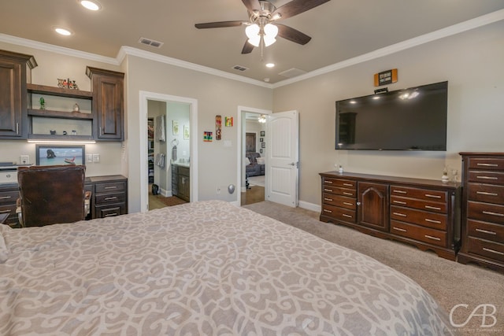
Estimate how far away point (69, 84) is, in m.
3.36
